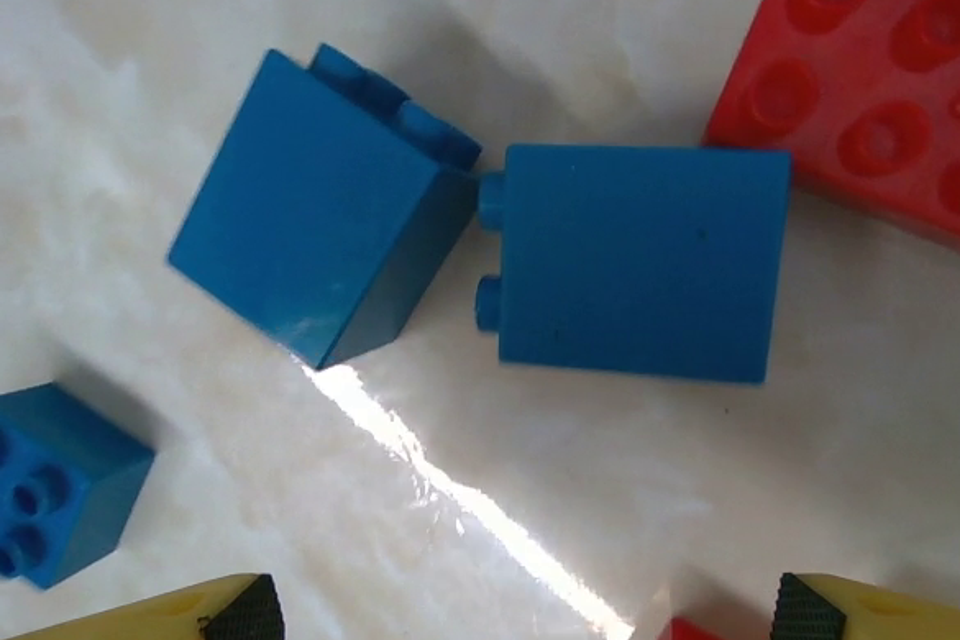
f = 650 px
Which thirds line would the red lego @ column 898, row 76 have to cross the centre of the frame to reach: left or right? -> Left.
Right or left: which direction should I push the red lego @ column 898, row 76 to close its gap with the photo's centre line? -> Left.
